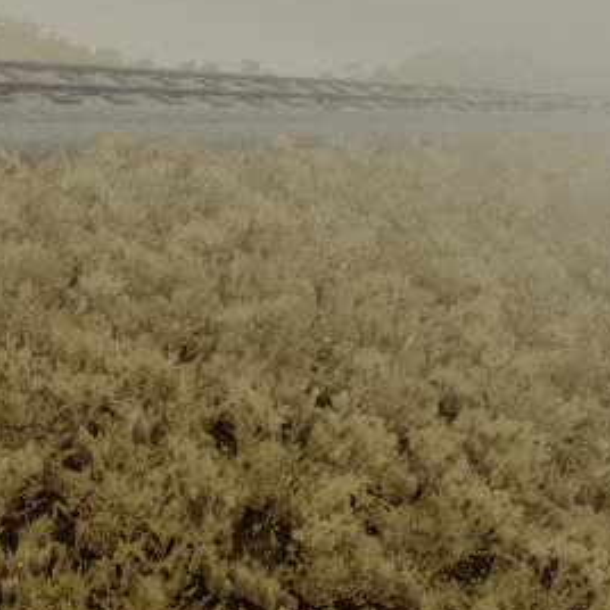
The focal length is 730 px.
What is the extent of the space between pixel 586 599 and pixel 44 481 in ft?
12.8

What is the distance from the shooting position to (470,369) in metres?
7.75

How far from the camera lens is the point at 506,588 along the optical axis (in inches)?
201

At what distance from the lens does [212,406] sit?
5943mm

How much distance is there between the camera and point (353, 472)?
232 inches

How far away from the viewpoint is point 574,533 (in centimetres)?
515

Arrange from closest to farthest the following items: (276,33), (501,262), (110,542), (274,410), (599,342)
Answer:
(110,542) < (274,410) < (599,342) < (501,262) < (276,33)

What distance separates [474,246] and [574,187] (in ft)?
20.6

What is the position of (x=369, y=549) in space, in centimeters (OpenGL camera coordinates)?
(40, -160, -485)

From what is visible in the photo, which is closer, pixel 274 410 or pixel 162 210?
pixel 274 410

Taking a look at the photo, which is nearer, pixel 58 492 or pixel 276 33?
pixel 58 492

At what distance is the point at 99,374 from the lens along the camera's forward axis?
5878 millimetres

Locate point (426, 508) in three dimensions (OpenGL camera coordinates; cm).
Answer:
(92, -161, -594)

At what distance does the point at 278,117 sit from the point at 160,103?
113 inches

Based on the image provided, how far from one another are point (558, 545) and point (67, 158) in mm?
8463

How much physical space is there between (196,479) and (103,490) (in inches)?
24.4

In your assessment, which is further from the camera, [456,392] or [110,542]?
[456,392]

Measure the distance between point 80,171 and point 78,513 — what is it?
5.48 m

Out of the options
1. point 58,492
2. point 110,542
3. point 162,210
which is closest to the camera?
point 110,542

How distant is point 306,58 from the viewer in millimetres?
33649

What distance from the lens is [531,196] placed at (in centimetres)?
1411

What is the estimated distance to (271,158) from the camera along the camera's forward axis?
12.9 m
